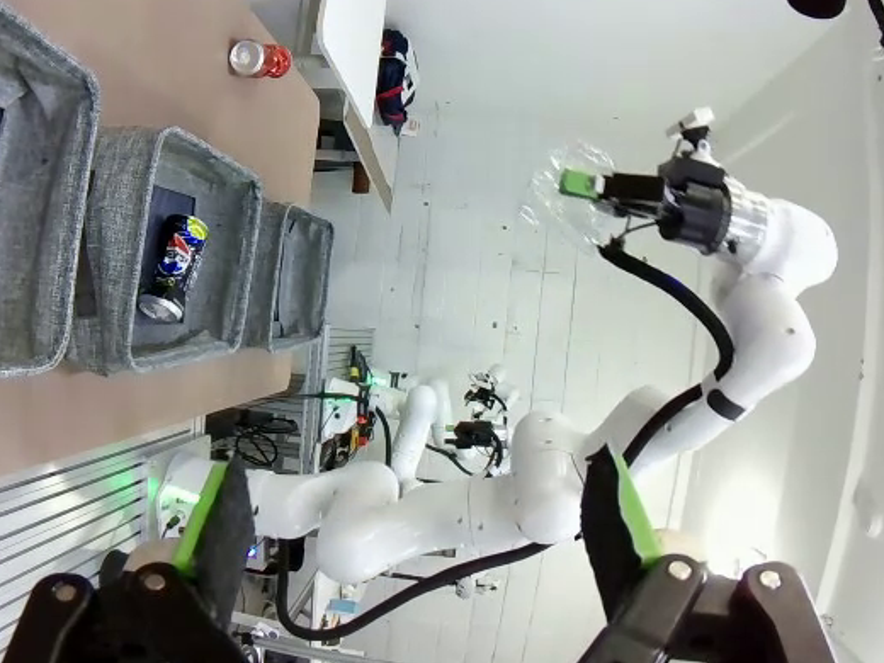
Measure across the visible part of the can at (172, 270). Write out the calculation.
Actual span ≈ 12.2 cm
Edge pixels: (156, 321), (191, 216)
Span in pixels = sqrt((191 - 156)^2 + (321 - 216)^2) = 111 px
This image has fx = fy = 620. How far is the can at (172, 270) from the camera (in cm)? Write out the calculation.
Distance = focal length * actual span / span in pixels = 620 * 12.2 / 111 = 68.1 cm
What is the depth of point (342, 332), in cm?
254.6
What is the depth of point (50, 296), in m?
0.410
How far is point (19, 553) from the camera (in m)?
0.624
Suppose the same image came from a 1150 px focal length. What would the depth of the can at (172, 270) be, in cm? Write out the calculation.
Distance = focal length * actual span / span in pixels = 1150 * 12.2 / 111 = 126.4 cm
